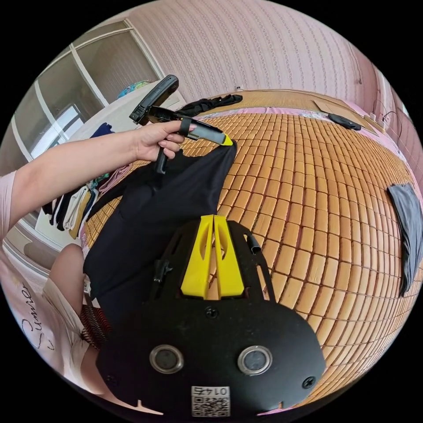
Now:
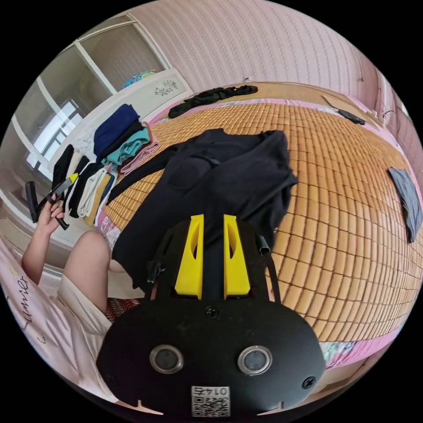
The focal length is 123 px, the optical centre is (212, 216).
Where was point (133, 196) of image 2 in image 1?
[101, 218]
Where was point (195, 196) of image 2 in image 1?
[127, 232]
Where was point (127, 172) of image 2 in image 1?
[104, 191]
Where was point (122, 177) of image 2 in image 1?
[101, 195]
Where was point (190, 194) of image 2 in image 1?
[126, 229]
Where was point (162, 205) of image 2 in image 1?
[111, 234]
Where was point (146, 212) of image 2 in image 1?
[103, 238]
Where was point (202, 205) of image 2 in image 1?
[128, 242]
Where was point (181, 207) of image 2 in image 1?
[119, 241]
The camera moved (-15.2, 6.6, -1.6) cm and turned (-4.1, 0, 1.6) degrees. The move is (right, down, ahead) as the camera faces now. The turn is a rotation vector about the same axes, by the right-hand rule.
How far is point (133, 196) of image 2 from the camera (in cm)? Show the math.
In image 1: (101, 218)
Lens distortion: too large to triangulate
Estimated depth ≈ 37.9 cm
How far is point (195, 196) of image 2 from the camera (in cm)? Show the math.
In image 1: (127, 232)
Lens distortion: too large to triangulate
Estimated depth ≈ 25.4 cm
